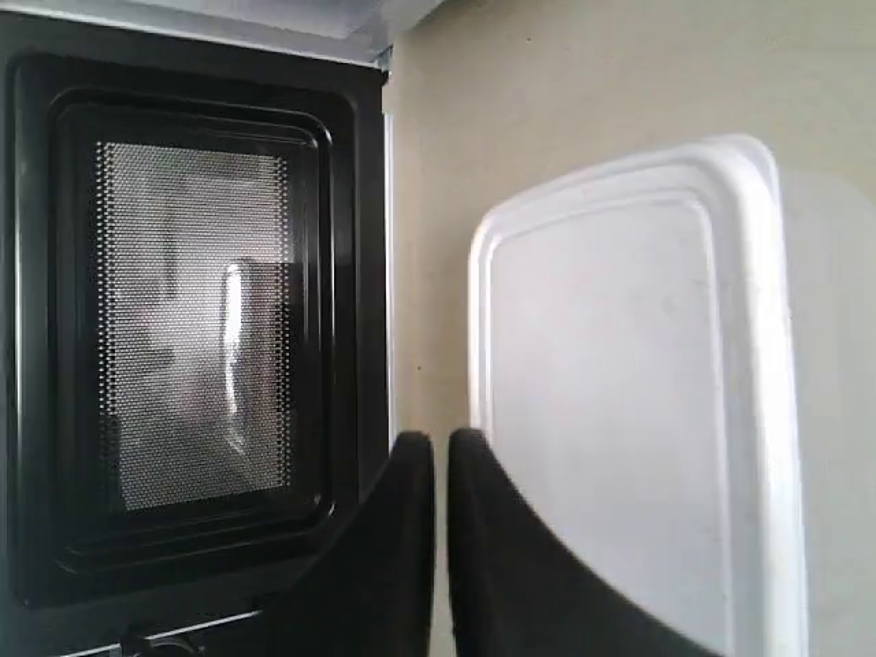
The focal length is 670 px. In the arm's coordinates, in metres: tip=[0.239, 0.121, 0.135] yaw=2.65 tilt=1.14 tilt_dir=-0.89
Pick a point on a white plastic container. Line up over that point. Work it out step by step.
White plastic container: at (652, 396)
Going straight down, the gripper lands at: (759, 442)
Error right in the picture ~ -0.036 m
Error up in the picture ~ 0.007 m
Picture right, in the arm's axes = (cos(yaw), sin(yaw)) = (cos(2.65), sin(2.65)) = (-0.882, 0.472)
Picture up, in the arm's axes = (-sin(yaw), cos(yaw)) = (-0.472, -0.882)
Move = error right * picture right + error up * picture up = -0.036 * (-0.882, 0.472) + 0.007 * (-0.472, -0.882) = (0.028, -0.023) m
New position = tip + move = (0.239, 0.121) + (0.028, -0.023) = (0.267, 0.098) m
Length of the move = sqrt(0.028**2 + (-0.023)**2) = 0.036 m
Lined up before moving (within 0.02 m)? 0.036 >= 0.02, so no
